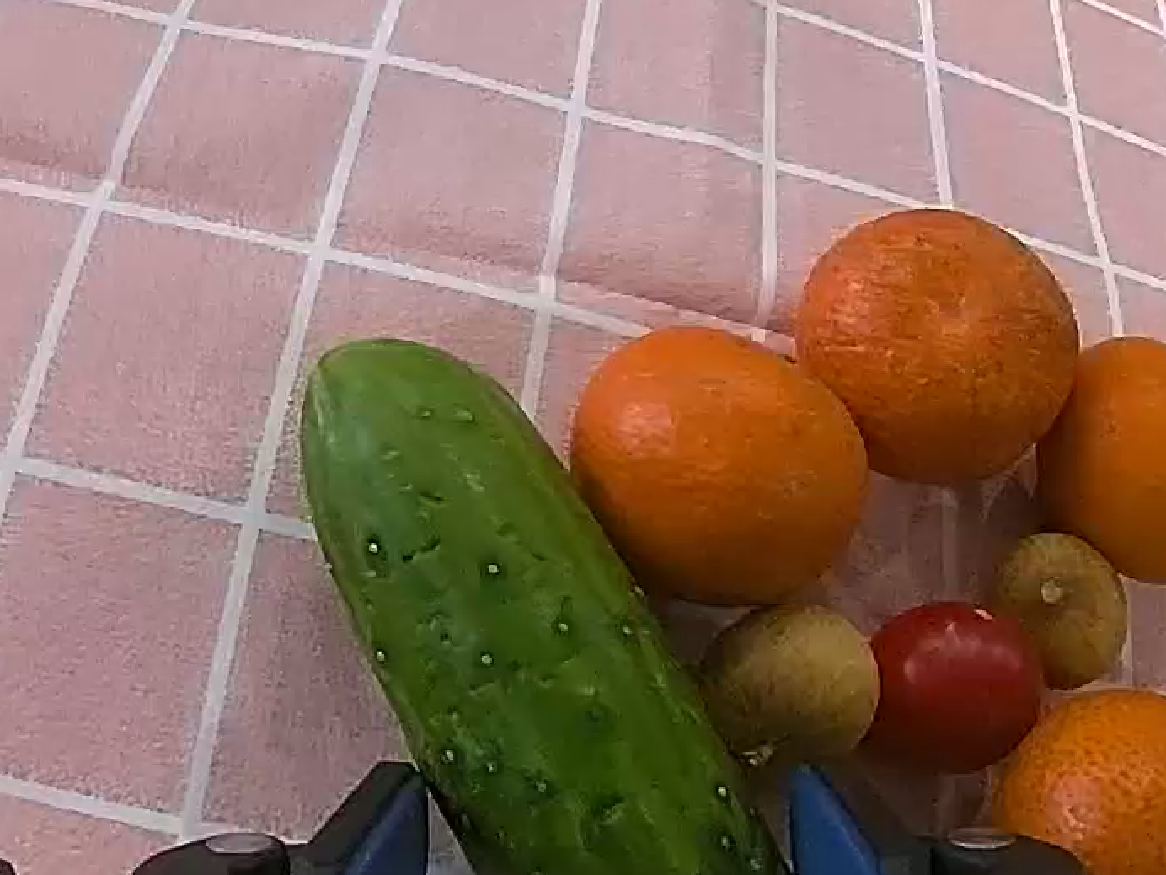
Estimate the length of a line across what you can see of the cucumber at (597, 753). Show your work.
True span ≈ 3.5 cm
Edges: (453, 827), (698, 703)
Span in the image = √((698 − 453)² + (827 − 703)²) = 275 px
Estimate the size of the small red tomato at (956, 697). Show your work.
True span ≈ 2.6 cm
Edges: (955, 773), (959, 604)
Span in the image = √((959 − 955)² + (773 − 604)²) = 169 px
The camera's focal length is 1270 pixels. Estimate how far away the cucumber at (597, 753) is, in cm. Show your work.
Distance from the camera = focal length × true span / span in the image = 1270 × 3.5 / 275 = 16.2 cm
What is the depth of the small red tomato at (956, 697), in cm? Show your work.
Distance from the camera = focal length × true span / span in the image = 1270 × 2.6 / 169 = 19.5 cm
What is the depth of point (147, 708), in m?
0.170
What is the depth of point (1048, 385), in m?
0.196
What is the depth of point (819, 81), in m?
0.256
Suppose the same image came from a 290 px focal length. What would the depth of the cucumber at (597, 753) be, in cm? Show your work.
Distance from the camera = focal length × true span / span in the image = 290 × 3.5 / 275 = 3.7 cm
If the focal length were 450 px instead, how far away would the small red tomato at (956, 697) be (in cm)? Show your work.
Distance from the camera = focal length × true span / span in the image = 450 × 2.6 / 169 = 6.9 cm
